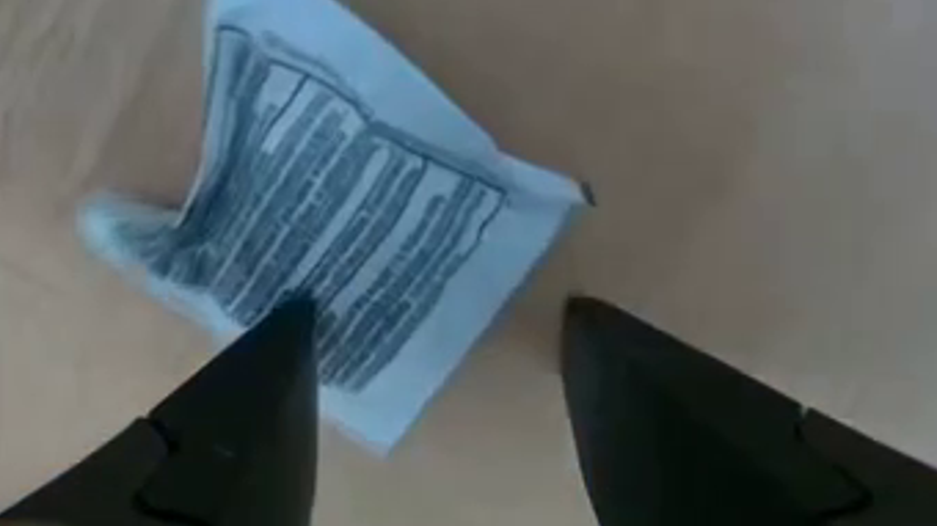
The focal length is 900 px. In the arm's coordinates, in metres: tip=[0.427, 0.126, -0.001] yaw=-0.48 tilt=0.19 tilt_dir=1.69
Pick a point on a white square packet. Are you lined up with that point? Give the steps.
White square packet: at (343, 216)
Where the gripper would land: (435, 330)
Gap right in the picture ~ -0.011 m
Gap up in the picture ~ 0.016 m
Picture right, in the arm's axes = (cos(yaw), sin(yaw)) = (cos(-0.48), sin(-0.48)) = (0.887, -0.462)
Picture up, in the arm's axes = (-sin(yaw), cos(yaw)) = (0.462, 0.887)
Move = gap right * picture right + gap up * picture up = -0.011 * (0.887, -0.462) + 0.016 * (0.462, 0.887) = (-0.002, 0.019) m
New position = tip + move = (0.427, 0.126) + (-0.002, 0.019) = (0.425, 0.145) m
Length of the move = sqrt((-0.002)**2 + 0.019**2) = 0.019 m
Lined up (within 0.02 m)? 0.019 < 0.02, so yes
